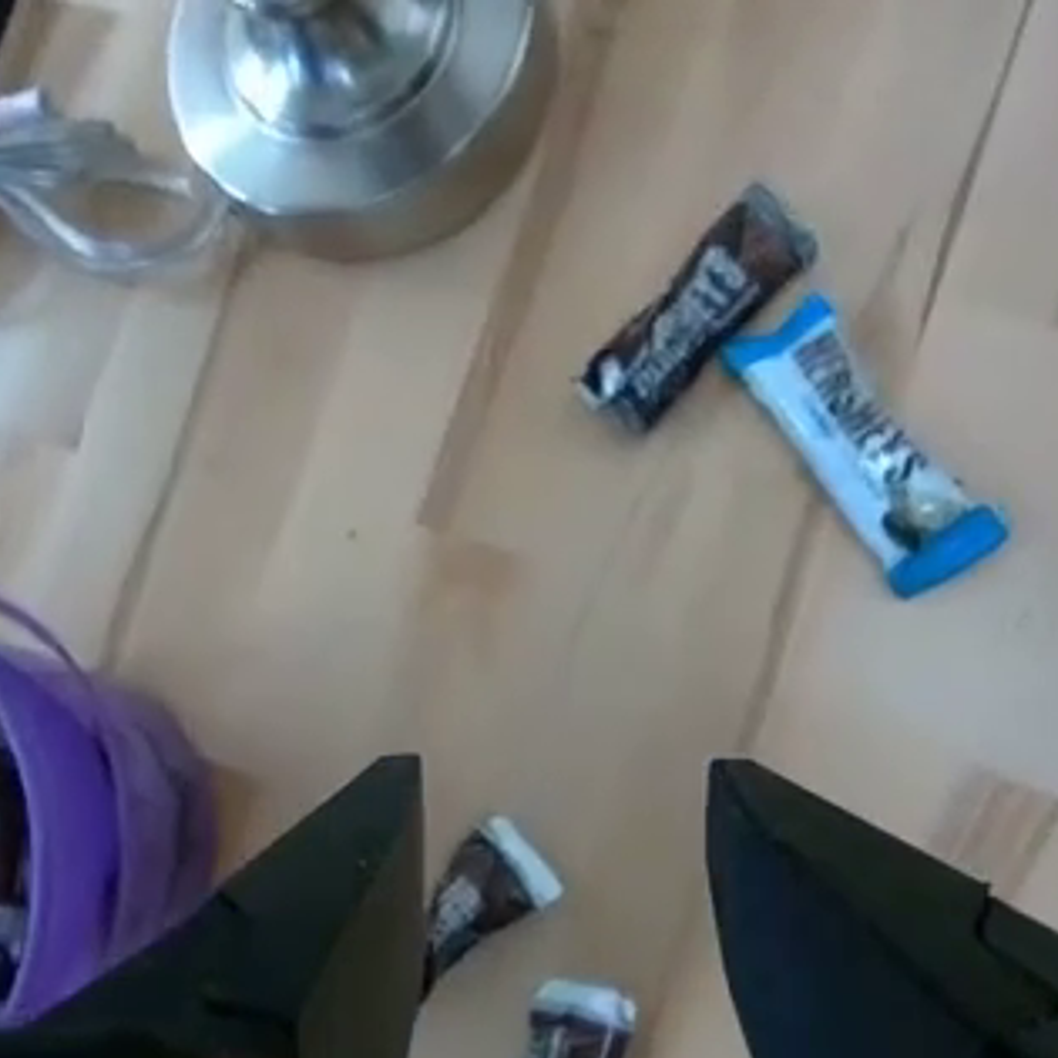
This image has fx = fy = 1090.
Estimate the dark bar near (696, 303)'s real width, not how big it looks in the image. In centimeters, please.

2.5 centimeters

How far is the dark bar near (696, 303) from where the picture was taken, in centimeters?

32.5 centimeters

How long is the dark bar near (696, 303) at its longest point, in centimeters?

7.9 centimeters

